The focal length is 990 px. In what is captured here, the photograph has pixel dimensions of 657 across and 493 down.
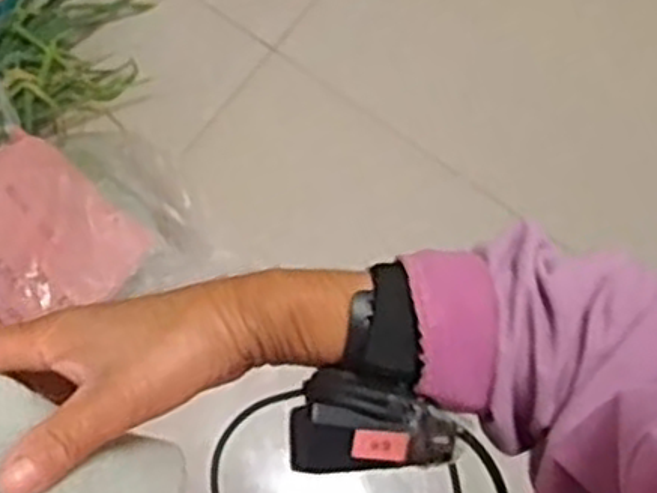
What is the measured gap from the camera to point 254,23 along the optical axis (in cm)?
160.3

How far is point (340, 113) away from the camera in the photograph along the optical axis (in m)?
1.62

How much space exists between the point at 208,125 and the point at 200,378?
114.9 cm

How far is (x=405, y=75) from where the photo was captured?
5.417 feet

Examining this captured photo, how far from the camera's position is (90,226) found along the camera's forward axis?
1.35 meters

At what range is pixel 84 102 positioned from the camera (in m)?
1.55

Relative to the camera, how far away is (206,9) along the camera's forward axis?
1.62 m

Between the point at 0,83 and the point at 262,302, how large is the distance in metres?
1.04

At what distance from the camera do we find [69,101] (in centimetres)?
146.5

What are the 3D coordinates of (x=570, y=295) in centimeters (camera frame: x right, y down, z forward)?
(9.9, 1.9, 41.5)

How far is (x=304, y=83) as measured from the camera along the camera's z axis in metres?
1.60

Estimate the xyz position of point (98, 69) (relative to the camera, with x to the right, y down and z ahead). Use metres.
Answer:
(-0.374, -0.288, 1.565)

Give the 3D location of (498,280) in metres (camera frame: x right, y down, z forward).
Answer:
(0.071, 0.013, 0.424)

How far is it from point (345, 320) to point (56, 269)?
3.176ft

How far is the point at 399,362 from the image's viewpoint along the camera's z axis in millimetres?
414
